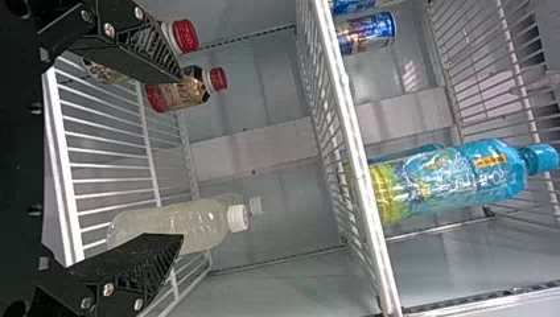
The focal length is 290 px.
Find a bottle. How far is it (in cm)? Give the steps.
Location: (172, 97)
Endpoints: (150, 104), (224, 71)
Apparent size = sqrt((224 - 150)**2 + (104 - 71)**2) = 81 px
Real size ~ 13.1 cm
Depth = focal length * real size / apparent size = 290 * 13.1 / 81 = 46.9 cm
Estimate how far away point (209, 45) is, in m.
0.598
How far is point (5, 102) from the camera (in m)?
0.078
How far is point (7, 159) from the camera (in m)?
0.078
